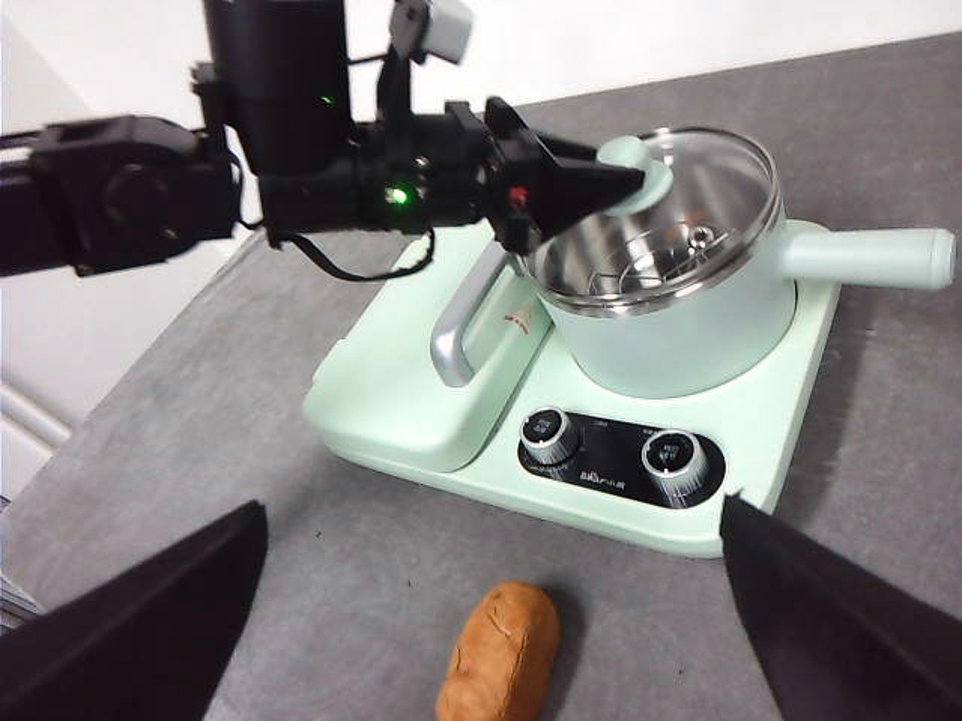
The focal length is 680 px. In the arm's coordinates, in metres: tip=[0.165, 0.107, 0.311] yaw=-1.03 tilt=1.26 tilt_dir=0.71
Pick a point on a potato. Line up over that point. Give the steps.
Potato: pixel (499, 654)
Spot straight below the gripper: below the image
Offset right in the image: about -0.117 m
Offset up in the image: about 0.099 m
Image right, in the arm's axes = (cos(yaw), sin(yaw)) = (cos(-1.03), sin(-1.03)) = (0.515, -0.857)
Image up, in the arm's axes = (-sin(yaw), cos(yaw)) = (0.857, 0.515)
Move = offset right * image right + offset up * image up = -0.117 * (0.515, -0.857) + 0.099 * (0.857, 0.515) = (0.025, 0.151) m
Target = tip + move = (0.165, 0.107) + (0.025, 0.151) = (0.190, 0.258) m
Length of the move = sqrt(0.025^2 + 0.151^2) = 0.153 m
Lined up before moving (within 0.02 m)? 0.153 >= 0.02, so no
